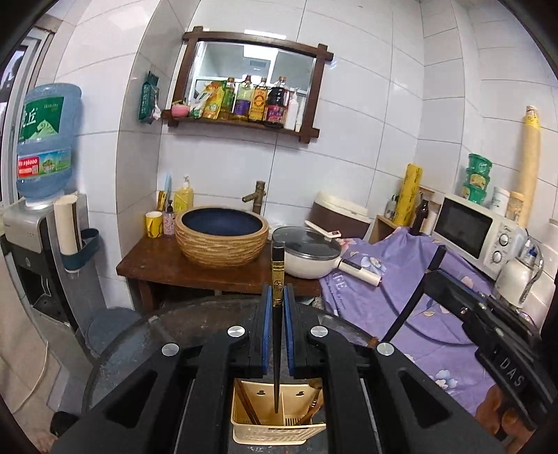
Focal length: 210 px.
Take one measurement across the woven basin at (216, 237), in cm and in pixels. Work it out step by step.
True size ≈ 33.9 cm
Opposite edges: (176, 234), (266, 240)
Size in pixels = sqrt((266 - 176)^2 + (240 - 234)^2) = 90 px
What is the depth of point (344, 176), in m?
1.119
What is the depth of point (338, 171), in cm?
110.2
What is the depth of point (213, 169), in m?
1.000
